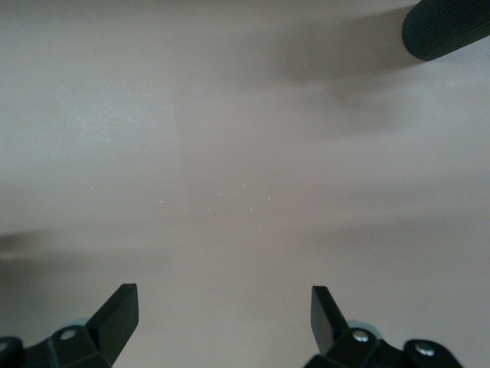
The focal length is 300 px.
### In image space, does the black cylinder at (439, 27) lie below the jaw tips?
No.

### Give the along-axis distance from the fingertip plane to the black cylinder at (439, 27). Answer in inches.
Along where the gripper points, the separation between its tips and the black cylinder at (439, 27) is 9.7 in.

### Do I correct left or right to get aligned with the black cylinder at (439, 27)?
The black cylinder at (439, 27) is positioned to the gripper's right.

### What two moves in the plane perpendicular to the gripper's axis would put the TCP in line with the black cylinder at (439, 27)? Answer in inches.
To center the black cylinder at (439, 27) on the tool axis, the gripper moves 10.4 in right and 9.4 in up.

